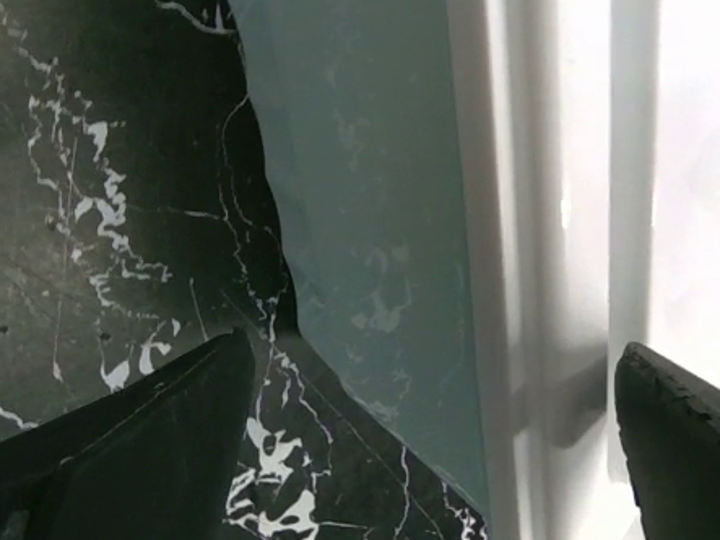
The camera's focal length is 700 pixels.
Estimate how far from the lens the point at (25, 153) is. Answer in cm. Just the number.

21

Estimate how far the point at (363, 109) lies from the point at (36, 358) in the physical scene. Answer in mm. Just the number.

139

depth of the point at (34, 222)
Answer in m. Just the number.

0.22

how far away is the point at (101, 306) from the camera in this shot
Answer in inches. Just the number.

9

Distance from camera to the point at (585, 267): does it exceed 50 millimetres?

Yes

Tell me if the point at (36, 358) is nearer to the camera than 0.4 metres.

Yes

